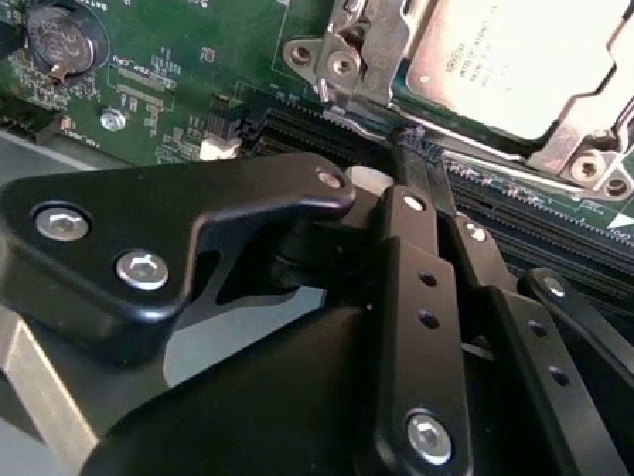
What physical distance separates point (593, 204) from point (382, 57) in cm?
7.5

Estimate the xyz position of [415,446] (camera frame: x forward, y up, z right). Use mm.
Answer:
(63, -23, 11)

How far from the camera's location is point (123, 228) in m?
0.08

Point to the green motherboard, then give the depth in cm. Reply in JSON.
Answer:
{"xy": [198, 19], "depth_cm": 15.1}

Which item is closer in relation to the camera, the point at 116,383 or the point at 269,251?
the point at 116,383

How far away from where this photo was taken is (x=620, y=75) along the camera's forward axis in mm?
122

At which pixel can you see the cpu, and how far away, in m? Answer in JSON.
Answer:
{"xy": [525, 31], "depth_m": 0.121}

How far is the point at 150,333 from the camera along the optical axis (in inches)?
2.84

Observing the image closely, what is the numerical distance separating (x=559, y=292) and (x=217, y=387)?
0.08m

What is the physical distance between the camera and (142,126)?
0.18 m

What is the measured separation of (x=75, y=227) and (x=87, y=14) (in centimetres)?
10.7

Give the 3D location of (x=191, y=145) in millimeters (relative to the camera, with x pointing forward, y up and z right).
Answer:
(182, 30, -40)

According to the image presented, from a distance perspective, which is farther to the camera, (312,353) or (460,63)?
(460,63)

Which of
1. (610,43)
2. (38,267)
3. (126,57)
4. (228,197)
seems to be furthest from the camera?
(126,57)

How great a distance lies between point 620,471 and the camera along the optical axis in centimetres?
7.1

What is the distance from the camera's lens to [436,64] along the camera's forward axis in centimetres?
13.2

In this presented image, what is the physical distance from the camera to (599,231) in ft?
0.52

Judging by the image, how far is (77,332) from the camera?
0.237 feet

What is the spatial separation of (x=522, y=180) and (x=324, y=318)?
0.305 ft
